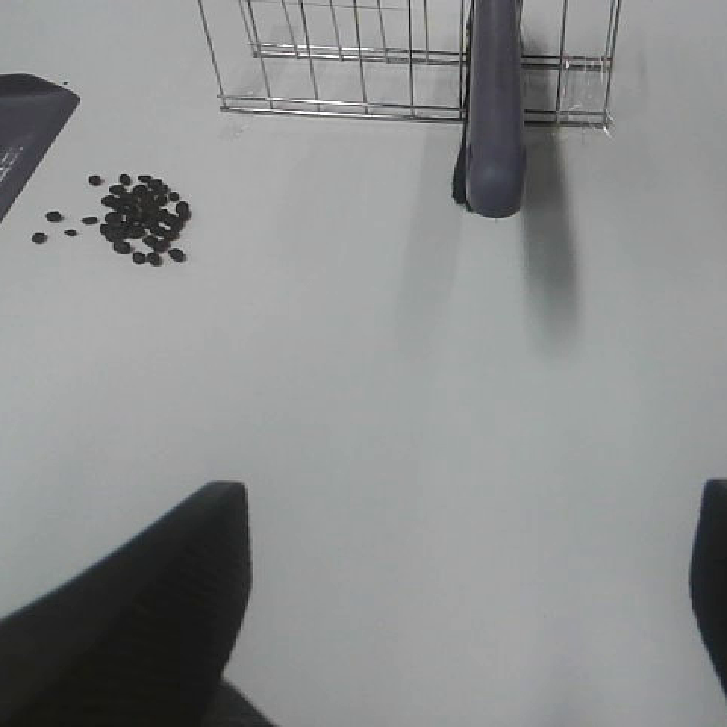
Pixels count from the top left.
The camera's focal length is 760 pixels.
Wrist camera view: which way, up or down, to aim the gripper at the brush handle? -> up
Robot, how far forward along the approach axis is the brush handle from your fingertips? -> 10.6 inches
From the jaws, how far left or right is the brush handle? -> 0.7 inches to the right
